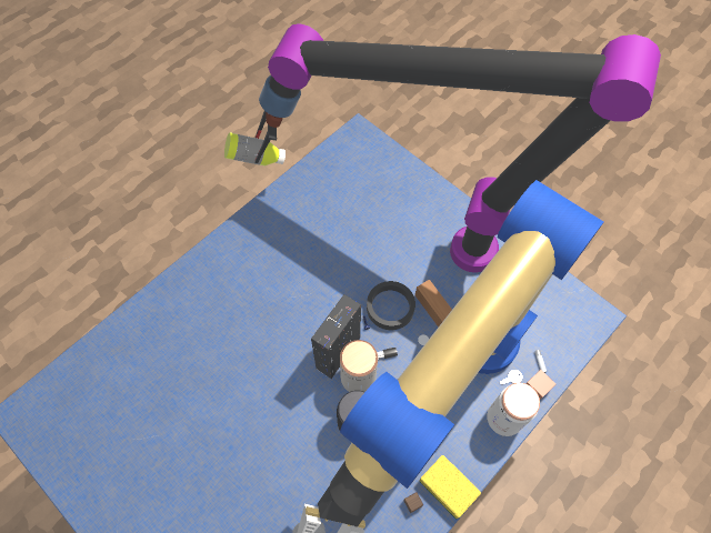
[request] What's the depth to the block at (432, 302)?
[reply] Approximately 120.6 cm.
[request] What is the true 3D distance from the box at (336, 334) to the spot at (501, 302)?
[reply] Approximately 33.7 cm.
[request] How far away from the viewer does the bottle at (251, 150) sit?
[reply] Approximately 123.0 cm.
